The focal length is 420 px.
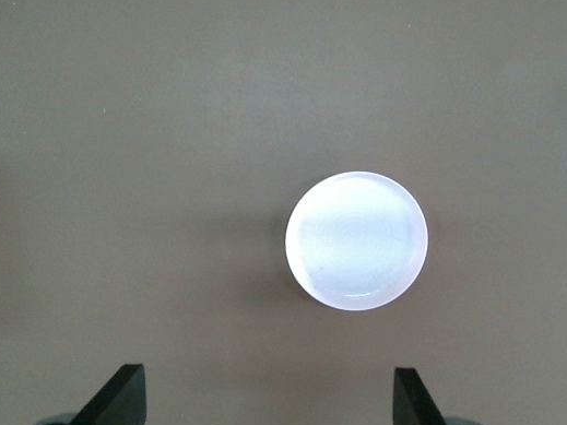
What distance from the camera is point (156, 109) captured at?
0.553 m

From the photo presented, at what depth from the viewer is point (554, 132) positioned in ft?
1.763

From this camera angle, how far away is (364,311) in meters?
0.579

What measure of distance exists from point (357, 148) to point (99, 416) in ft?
1.570

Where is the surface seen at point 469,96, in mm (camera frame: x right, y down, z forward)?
(239, -149, 536)

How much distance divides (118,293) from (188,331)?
0.359 ft

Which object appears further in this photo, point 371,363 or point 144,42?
point 371,363

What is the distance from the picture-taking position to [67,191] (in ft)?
1.872

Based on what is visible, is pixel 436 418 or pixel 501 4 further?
pixel 501 4

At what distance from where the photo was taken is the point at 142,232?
575mm

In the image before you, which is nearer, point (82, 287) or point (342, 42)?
point (342, 42)

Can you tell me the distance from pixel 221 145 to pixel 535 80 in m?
0.414

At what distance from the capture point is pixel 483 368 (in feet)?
1.917

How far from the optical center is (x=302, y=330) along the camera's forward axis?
58.6 cm

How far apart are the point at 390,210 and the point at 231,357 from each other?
30.2cm

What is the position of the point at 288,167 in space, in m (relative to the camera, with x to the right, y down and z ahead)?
(0.008, -0.058, 0.556)

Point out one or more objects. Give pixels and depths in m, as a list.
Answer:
- pale plate [356,239]: 0.562 m

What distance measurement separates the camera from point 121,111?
55.4cm
